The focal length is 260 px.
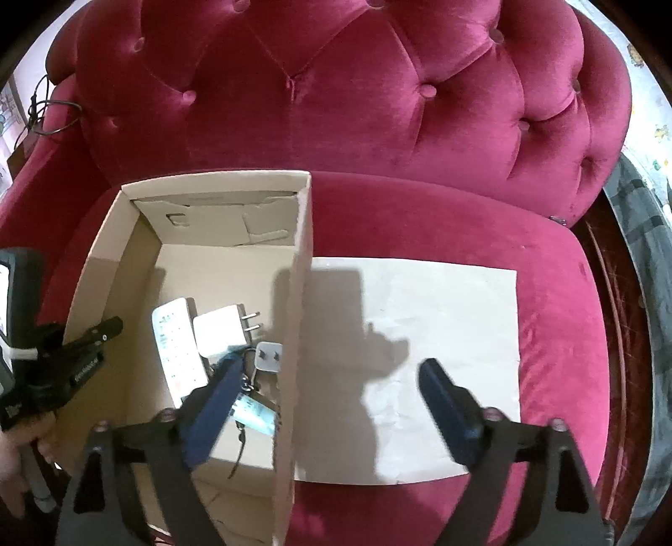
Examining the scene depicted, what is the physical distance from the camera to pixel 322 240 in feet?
1.016

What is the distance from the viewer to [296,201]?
0.229m

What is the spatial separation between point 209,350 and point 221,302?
0.207ft

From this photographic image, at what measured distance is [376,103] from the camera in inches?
11.01

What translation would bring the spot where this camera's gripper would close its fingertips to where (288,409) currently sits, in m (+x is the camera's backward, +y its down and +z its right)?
(-0.036, 0.045, -0.031)

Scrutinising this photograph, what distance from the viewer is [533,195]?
34.9 centimetres

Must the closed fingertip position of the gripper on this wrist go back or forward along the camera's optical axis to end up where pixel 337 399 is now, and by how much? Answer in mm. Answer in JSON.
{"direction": "forward", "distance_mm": 109}

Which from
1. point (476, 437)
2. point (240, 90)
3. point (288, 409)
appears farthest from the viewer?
point (240, 90)

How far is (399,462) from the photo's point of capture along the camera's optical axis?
211 mm

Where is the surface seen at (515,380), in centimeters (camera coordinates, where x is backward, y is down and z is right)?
(-24.5, 10.9, 22.5)

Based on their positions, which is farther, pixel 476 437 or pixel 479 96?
pixel 479 96

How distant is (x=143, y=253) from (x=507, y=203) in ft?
1.896

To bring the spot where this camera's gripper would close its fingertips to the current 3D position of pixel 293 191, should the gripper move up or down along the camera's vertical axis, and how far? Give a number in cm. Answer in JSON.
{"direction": "up", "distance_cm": 12.5}

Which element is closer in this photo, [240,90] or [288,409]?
[288,409]

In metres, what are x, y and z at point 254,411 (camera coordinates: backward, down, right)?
(-0.203, 0.106, -0.068)

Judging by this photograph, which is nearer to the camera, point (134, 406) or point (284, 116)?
point (134, 406)

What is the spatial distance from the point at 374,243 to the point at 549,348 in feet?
0.967

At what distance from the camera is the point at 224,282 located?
27.9 centimetres

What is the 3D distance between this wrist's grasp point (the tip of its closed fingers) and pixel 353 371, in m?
0.130

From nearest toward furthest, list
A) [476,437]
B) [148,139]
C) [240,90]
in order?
[476,437], [240,90], [148,139]

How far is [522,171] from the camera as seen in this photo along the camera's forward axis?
12.59 inches

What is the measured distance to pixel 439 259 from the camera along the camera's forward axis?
11.98 inches

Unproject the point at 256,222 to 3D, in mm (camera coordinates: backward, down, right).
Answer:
(-259, -73, -80)

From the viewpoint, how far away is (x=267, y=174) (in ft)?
0.646

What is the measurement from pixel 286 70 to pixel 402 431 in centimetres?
44.7

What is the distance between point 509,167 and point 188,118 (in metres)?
0.530

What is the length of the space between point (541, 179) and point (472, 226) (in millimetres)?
201
